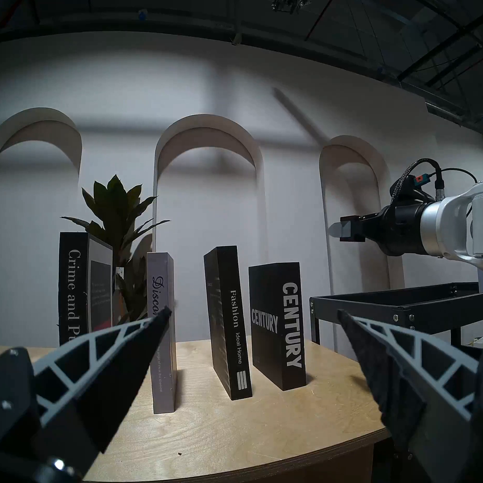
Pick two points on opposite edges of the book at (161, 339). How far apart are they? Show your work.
True span ≈ 23.8 cm
Edge pixels: (159, 252), (164, 412)
Span in pixels = √((164 − 159)² + (412 − 252)²) = 160 px
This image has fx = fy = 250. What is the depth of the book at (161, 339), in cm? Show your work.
Depth = focal length × true span / span in pixels = 250 × 23.8 / 160 = 37.2 cm
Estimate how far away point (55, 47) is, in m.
1.548
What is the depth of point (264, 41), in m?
2.109
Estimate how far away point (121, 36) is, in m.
1.731
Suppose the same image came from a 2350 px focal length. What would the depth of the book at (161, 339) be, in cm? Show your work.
Depth = focal length × true span / span in pixels = 2350 × 23.8 / 160 = 349.6 cm
